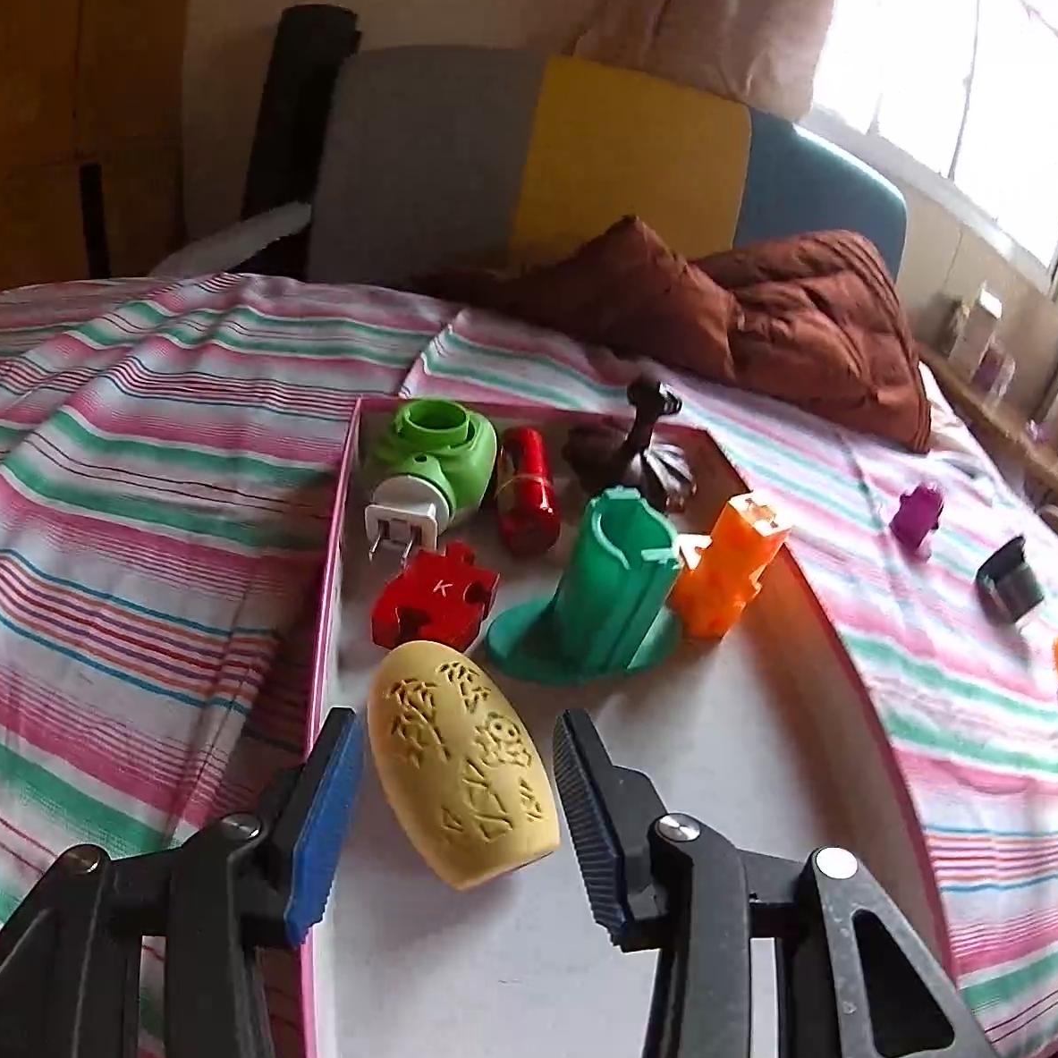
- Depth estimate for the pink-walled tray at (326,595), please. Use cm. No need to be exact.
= 16
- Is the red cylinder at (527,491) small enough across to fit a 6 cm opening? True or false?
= true
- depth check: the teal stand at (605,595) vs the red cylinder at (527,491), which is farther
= red cylinder
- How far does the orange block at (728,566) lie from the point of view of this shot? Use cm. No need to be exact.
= 18
